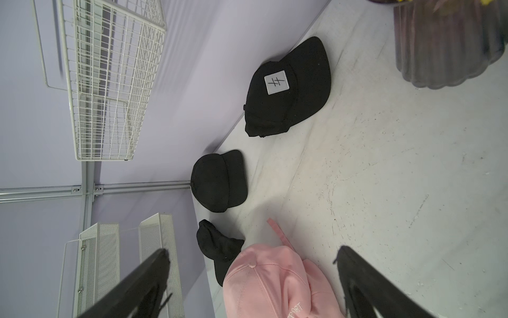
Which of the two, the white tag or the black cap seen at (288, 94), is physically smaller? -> the white tag
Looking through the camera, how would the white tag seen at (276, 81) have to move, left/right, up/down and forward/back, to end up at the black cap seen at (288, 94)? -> 2.7 centimetres to the right, then 3.2 centimetres down, then 0.9 centimetres back
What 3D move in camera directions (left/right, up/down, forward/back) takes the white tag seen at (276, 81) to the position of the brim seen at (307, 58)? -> 6.7 centimetres to the right, then 3.6 centimetres up, then 2.6 centimetres back
